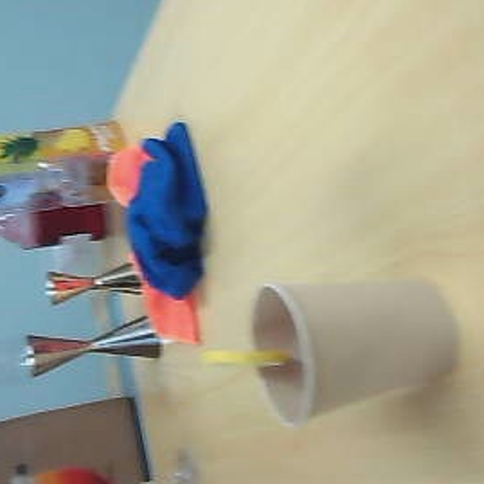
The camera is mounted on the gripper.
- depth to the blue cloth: 78.9 centimetres
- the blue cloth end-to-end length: 16.8 centimetres
